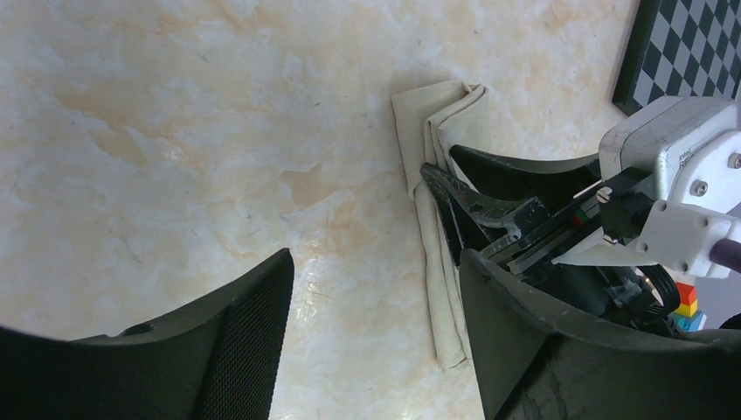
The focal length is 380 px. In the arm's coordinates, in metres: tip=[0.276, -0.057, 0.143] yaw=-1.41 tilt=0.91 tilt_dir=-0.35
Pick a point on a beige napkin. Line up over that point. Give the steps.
Beige napkin: pixel (440, 109)
Going straight down, the gripper lands at: (276, 220)
Offset right in the image ≈ 0.123 m
Offset up in the image ≈ 0.081 m
Image right, in the arm's axes = (cos(yaw), sin(yaw)) = (cos(-1.41), sin(-1.41)) = (0.160, -0.987)
Image up, in the arm's axes = (-sin(yaw), cos(yaw)) = (0.987, 0.160)
Move = offset right × image right + offset up × image up = 0.123 × (0.160, -0.987) + 0.081 × (0.987, 0.160) = (0.100, -0.108) m
Goal = tip + move = (0.276, -0.057) + (0.100, -0.108) = (0.376, -0.165) m
Length of the move = √(0.100² + (-0.108)²) = 0.147 m
Lined up to begin with (within 0.02 m)? 0.147 ≥ 0.02, so no
